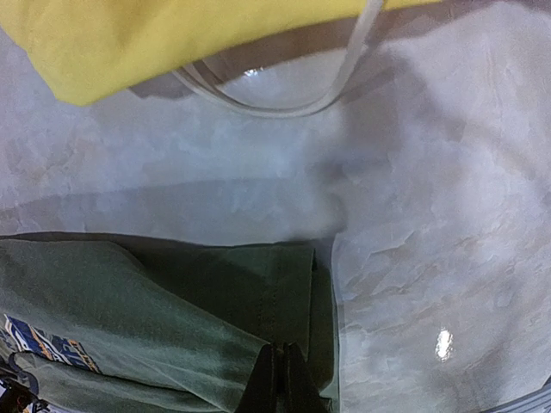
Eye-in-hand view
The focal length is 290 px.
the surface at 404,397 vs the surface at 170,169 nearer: surface at 170,169
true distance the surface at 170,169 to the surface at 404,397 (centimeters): 25.4
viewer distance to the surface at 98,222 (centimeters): 15.9
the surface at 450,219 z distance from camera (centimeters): 13.3
